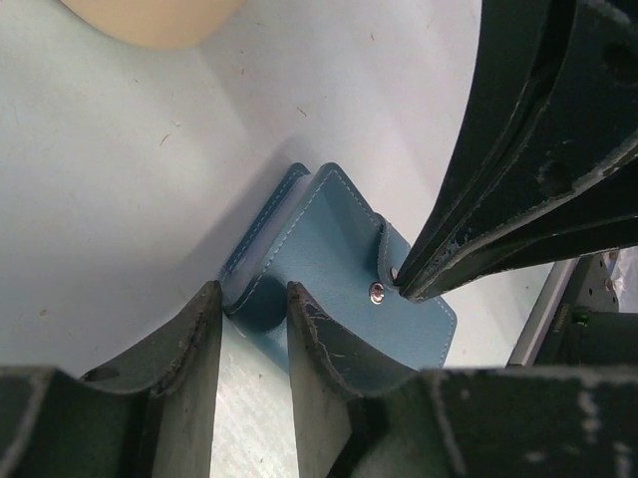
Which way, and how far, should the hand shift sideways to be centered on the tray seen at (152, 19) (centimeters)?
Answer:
3.0 centimeters to the left
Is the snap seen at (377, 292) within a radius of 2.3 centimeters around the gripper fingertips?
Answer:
No
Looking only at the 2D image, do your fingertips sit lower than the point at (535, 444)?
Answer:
No
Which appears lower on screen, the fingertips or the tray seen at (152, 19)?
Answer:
The fingertips
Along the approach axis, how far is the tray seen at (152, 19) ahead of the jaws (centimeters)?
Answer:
5.0 centimeters
